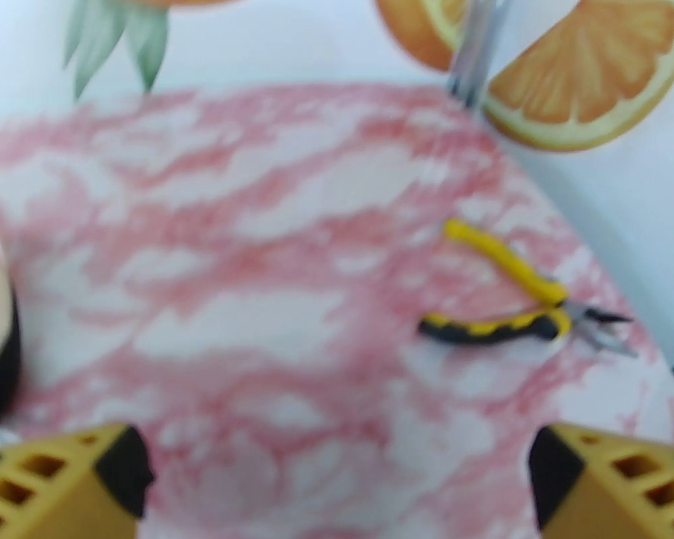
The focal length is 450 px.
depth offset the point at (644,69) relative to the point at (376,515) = 9.5 cm
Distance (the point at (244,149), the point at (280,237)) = 9.9 cm
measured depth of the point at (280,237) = 27.1 cm
